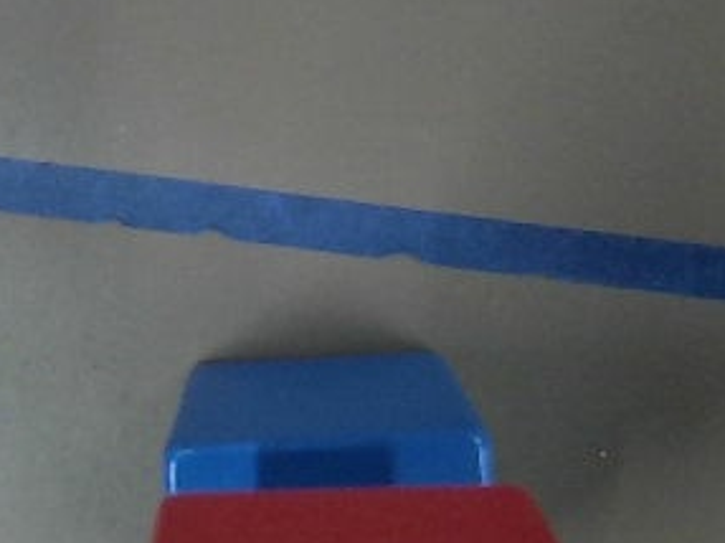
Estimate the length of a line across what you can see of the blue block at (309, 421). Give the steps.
True size ≈ 4.8 cm
Edges: (174, 425), (478, 417)
Size in the image = √((478 − 174)² + (425 − 417)²) = 304 px
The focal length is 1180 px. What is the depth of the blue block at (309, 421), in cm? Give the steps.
Depth = focal length × true size / size in the image = 1180 × 4.8 / 304 = 18.6 cm
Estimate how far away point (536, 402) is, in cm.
22.5
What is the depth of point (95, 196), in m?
0.216
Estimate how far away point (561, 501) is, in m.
0.230
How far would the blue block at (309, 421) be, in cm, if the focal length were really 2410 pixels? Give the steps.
Depth = focal length × true size / size in the image = 2410 × 4.8 / 304 = 38.1 cm
